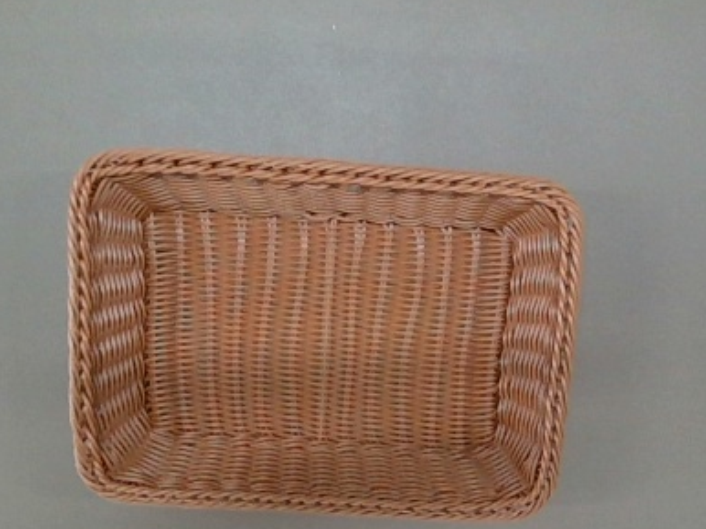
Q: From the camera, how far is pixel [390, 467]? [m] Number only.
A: 0.522
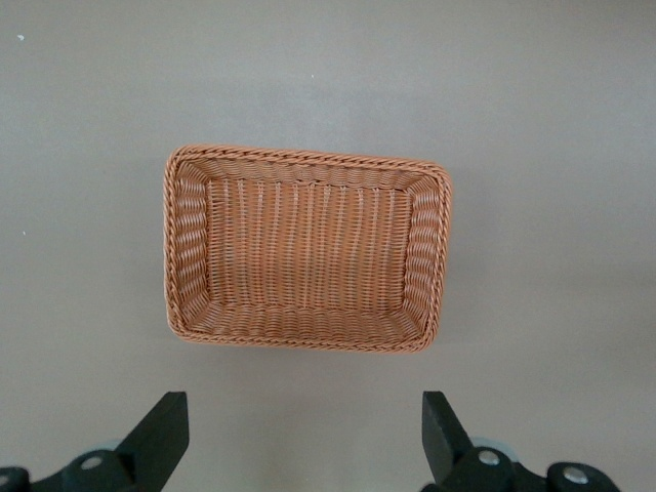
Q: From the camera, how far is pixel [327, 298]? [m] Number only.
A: 0.554
